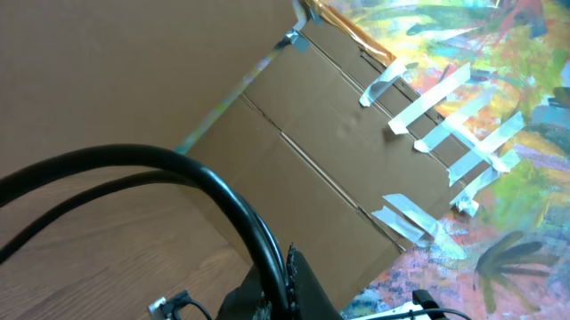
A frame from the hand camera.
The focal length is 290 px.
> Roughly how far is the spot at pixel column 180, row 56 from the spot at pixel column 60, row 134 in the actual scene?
30.4 cm
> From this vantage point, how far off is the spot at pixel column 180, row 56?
68.7 cm
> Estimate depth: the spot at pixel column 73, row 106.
55.9 cm
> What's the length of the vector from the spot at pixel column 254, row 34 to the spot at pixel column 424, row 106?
61.2 cm
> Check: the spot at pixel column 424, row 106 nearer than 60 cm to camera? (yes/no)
no
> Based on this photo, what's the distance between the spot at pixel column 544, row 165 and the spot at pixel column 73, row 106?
132.8 cm
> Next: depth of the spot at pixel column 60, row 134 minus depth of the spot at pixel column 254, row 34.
-27.1 cm
